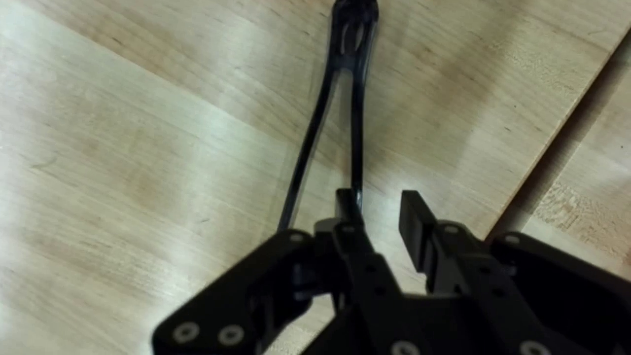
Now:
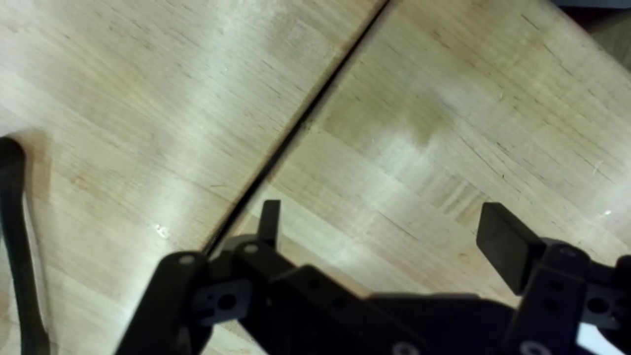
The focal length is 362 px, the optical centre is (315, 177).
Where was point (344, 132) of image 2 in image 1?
out of view
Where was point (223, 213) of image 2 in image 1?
[597, 68]
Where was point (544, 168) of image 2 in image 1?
out of view
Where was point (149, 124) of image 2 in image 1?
out of view
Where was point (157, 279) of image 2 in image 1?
on the gripper
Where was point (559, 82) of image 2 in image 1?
out of view
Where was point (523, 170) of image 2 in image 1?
out of view
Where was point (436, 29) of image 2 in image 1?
out of view
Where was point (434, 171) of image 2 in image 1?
out of view
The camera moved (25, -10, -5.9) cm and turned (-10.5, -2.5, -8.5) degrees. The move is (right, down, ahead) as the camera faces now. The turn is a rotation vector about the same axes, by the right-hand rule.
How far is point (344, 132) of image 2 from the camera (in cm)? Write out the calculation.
Match in image 1: out of view, so can't triangulate
Depth: about 22.3 cm
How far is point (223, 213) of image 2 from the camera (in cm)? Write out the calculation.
Match in image 1: (597, 68)
Lens distortion: small
With the camera's turn undone = (597, 68) rotated by (10.5, 2.5, 8.5) degrees = (663, 35)
Disparity in x = 663 - 223 = 440 px
Pixels from centre = 663 - 315 = 348 px
Depth = (focal length * move right - pixels from centre * move ahead) / disparity = (362 * 25 - 348 * (-5.9)) / 440 = (9050 - (-2053.2)) / 440 = 11103.2 / 440 = 25.2 cm
